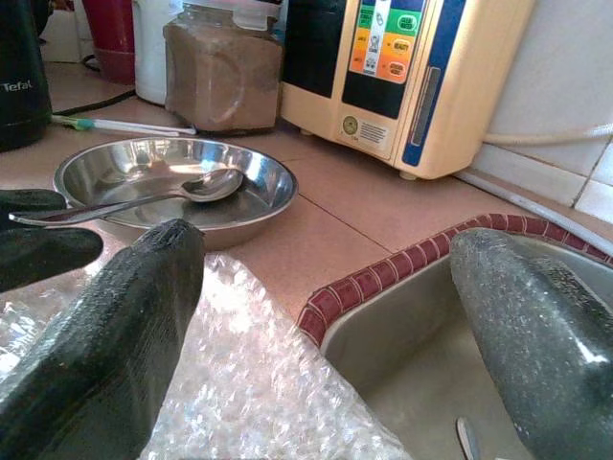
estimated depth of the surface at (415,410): 33.9 centimetres.
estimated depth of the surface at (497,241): 8.4 centimetres.
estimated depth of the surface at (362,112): 38.4 centimetres.
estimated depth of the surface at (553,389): 6.3 centimetres.
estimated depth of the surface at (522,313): 7.0 centimetres.
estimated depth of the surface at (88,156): 28.0 centimetres.
